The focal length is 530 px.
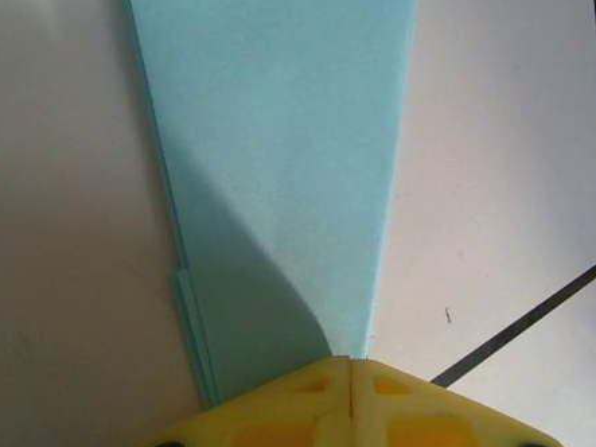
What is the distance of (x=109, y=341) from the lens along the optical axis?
7.5cm

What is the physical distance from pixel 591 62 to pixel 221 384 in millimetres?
125

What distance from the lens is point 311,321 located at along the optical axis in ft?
0.290

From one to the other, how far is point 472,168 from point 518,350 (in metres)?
0.048

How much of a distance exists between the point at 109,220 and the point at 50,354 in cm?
1.9

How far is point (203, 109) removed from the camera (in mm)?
74

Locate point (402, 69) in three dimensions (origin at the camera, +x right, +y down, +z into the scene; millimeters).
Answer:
(19, -28, 96)

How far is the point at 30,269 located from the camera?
0.227 feet

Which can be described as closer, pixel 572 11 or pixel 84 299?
pixel 84 299

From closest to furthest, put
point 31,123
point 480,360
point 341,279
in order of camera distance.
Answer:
point 31,123, point 341,279, point 480,360

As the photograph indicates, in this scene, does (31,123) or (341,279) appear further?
(341,279)

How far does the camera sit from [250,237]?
0.080 metres

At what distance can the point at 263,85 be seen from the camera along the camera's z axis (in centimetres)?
7.7

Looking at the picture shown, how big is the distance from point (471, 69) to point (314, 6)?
45 mm

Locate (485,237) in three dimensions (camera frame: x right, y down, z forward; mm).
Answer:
(42, 3, 117)

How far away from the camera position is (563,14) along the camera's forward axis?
0.126 metres

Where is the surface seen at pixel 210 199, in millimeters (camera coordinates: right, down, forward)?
(-12, -3, 76)

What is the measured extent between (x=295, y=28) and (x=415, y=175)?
0.129 ft

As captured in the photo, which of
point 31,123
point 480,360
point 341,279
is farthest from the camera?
point 480,360

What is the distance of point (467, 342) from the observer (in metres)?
0.117

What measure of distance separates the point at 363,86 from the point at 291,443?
0.056 m

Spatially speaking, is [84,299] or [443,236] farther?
[443,236]

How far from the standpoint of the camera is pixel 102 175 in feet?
0.237
